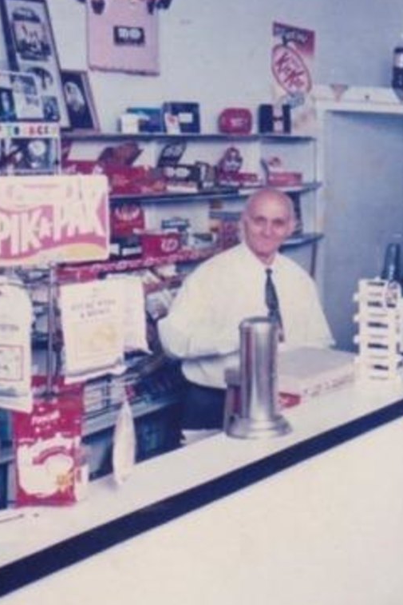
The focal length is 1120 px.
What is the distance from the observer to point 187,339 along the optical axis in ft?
16.9

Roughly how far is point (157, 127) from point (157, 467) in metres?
4.01

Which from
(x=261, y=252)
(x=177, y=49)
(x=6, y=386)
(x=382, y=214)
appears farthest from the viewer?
(x=382, y=214)

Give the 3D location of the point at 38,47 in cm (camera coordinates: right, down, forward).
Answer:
(-81, -127, 560)

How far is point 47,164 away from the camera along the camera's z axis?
513 centimetres

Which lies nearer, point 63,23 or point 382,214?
point 63,23

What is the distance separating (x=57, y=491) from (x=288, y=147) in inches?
225

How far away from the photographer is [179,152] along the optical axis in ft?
21.3

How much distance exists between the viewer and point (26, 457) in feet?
7.30

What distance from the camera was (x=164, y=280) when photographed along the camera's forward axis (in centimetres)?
614

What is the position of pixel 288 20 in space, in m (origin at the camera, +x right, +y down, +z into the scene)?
(0.60, -1.96, 7.80)

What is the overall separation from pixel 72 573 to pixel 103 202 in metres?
0.75

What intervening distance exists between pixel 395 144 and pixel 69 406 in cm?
715

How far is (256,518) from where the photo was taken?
8.93 feet

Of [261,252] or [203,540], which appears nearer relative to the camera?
[203,540]

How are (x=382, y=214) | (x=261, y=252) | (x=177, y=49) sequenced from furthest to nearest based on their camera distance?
(x=382, y=214) → (x=177, y=49) → (x=261, y=252)

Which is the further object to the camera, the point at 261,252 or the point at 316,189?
the point at 316,189

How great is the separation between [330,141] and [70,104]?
2.57 meters

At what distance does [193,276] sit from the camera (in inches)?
208

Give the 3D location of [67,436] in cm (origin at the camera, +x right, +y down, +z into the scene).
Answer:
(-27, 27, 224)

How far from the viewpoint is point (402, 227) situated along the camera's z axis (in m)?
9.20

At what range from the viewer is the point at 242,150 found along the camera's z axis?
7242mm

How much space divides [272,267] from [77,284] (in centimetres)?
315
